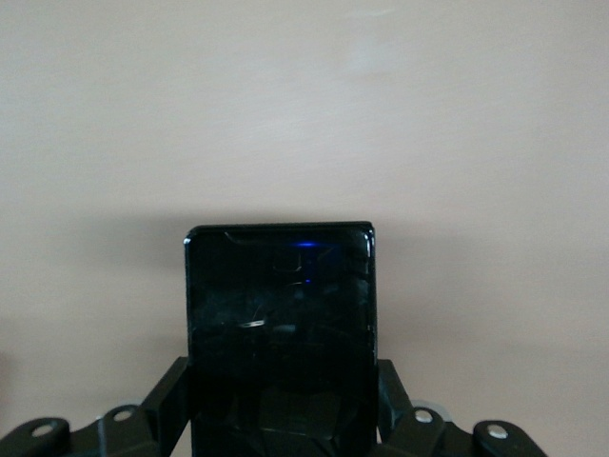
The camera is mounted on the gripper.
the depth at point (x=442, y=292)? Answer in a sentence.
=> That's 20.4 cm.
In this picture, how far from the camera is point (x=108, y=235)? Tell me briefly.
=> Looks like 19.5 cm.
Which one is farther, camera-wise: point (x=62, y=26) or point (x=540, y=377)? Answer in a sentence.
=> Point (x=540, y=377) is the more distant one.
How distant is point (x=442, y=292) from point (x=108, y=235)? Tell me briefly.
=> Roughly 18.3 cm in a straight line.
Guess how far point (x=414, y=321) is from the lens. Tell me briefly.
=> 20.7 cm.
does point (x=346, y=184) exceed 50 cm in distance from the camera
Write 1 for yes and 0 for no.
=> 0
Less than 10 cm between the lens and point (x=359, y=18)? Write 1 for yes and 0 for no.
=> 0
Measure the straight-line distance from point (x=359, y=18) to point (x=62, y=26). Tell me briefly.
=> Somewhere around 14.5 cm.
